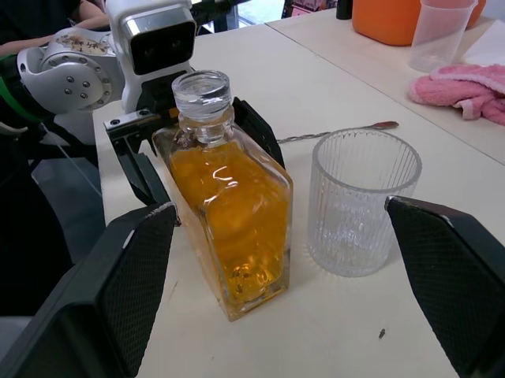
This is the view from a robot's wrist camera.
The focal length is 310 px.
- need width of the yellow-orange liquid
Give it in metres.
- Probably around 0.048 m.
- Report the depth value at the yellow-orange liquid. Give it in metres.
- Somewhere near 0.158 m.
